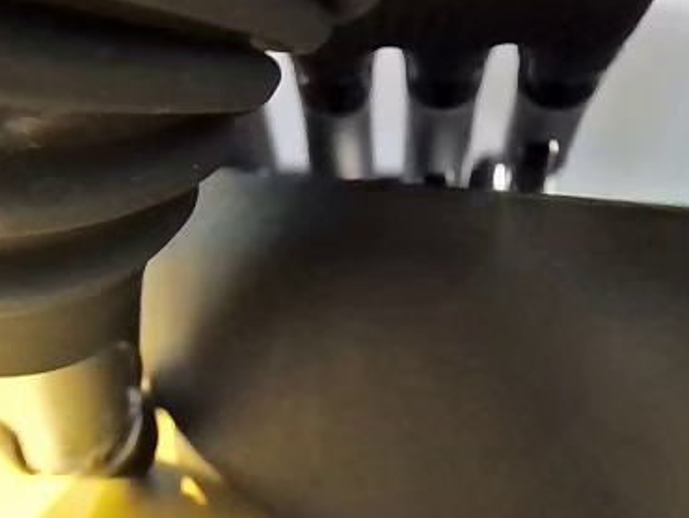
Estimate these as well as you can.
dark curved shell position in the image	column 557, row 397
